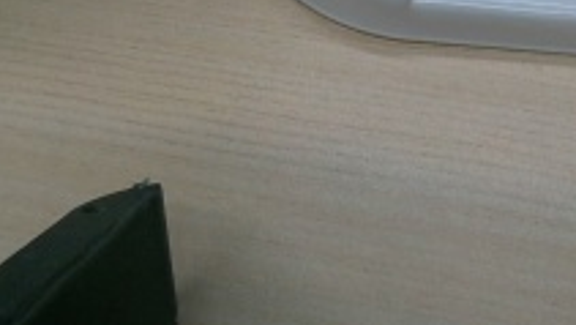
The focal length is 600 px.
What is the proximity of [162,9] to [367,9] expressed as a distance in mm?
45

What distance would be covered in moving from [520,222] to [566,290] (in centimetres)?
1.4

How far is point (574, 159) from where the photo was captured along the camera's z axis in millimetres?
103

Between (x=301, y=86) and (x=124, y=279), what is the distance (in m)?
0.06

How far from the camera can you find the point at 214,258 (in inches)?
4.13

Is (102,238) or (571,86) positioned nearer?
(102,238)

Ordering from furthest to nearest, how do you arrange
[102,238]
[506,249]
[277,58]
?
1. [277,58]
2. [506,249]
3. [102,238]

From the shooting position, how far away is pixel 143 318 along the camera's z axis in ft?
0.24

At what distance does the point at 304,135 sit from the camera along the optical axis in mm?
114

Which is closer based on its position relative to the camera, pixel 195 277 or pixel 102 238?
pixel 102 238

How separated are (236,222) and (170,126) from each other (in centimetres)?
2.5

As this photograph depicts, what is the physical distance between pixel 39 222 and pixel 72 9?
0.05 m

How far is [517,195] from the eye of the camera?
0.10 meters

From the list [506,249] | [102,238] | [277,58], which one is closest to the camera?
[102,238]

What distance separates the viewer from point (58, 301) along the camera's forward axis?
58mm

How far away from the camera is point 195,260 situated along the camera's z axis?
10.5 cm

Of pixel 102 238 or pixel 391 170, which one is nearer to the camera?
pixel 102 238

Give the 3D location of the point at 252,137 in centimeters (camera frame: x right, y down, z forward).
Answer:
(-0.6, -0.5, 11.5)

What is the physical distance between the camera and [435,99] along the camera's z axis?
0.11 m

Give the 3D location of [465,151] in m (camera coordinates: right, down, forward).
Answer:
(0.033, -0.002, 0.107)

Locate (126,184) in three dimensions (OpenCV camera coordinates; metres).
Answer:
(-0.029, 0.004, 0.115)

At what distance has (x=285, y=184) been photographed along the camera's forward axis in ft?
0.36
